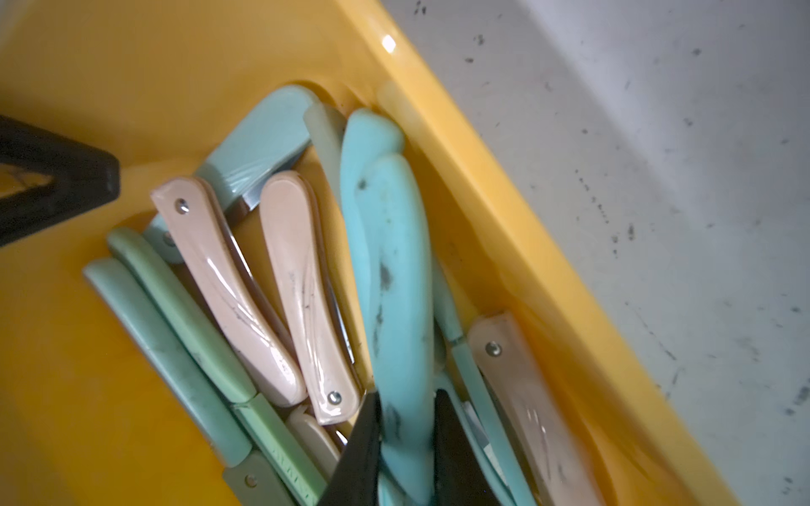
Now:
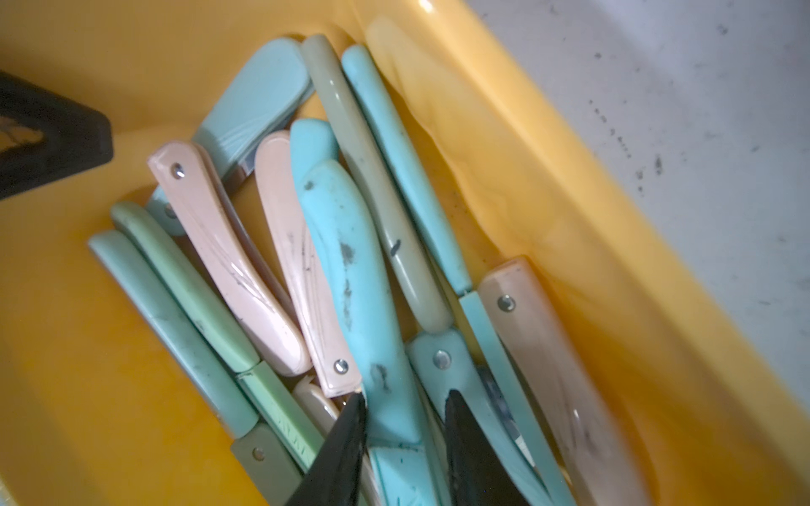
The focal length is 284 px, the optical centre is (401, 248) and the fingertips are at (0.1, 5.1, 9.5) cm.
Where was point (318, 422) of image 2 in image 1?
[311, 451]
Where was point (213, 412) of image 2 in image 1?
[207, 441]
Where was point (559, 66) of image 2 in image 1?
[551, 137]
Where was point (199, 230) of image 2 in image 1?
[201, 264]
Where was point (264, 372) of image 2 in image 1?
[260, 404]
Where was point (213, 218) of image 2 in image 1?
[215, 253]
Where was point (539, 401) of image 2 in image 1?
[518, 437]
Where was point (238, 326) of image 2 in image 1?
[236, 358]
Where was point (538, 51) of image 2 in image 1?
[532, 122]
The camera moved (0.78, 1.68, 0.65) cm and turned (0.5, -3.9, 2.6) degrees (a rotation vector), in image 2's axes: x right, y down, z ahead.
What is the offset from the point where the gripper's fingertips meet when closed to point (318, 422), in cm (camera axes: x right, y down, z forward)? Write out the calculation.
In image 1: (311, 451)
Lens distortion: small
Without the rotation = (311, 451) rotated by (-0.5, 3.9, -2.6) degrees = (341, 454)
Parallax in y = 454 − 422 = 32 px
Pixels from centre = 454 − 248 = 206 px
Depth = (focal length × move down − pixels from centre × move ahead) / parallax = (284 × 1.68 − 206 × 0.65) / 32 = (477.12 − 133.9) / 32 = 343.22 / 32 = 10.7 cm
Right of the camera ≈ -3.1 cm
Down from the camera ≈ 6.1 cm
From the fingertips = (right, down, depth) − fingertips = (-3.1, 6.1, 10.7) − (0.1, 5.1, 9.5) = (-3.2, 1.0, 1.2) cm
Would closing now pinch that exact spot? maybe
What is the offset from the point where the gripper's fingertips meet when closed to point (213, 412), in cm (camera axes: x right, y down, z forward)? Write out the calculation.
In image 1: (207, 441)
Lens distortion: small
Without the rotation = (207, 441) rotated by (-0.5, 3.9, -2.6) degrees = (242, 444)
Parallax in y = 444 − 412 = 32 px
Pixels from centre = 444 − 248 = 196 px
Depth = (focal length × move down − pixels from centre × move ahead) / parallax = (284 × 1.68 − 196 × 0.65) / 32 = (477.12 − 127.4) / 32 = 349.72 / 32 = 10.9 cm
Right of the camera ≈ -7.2 cm
Down from the camera ≈ 5.9 cm
From the fingertips = (right, down, depth) − fingertips = (-7.2, 5.9, 10.9) − (0.1, 5.1, 9.5) = (-7.3, 0.8, 1.4) cm
Would closing now pinch that exact spot? no
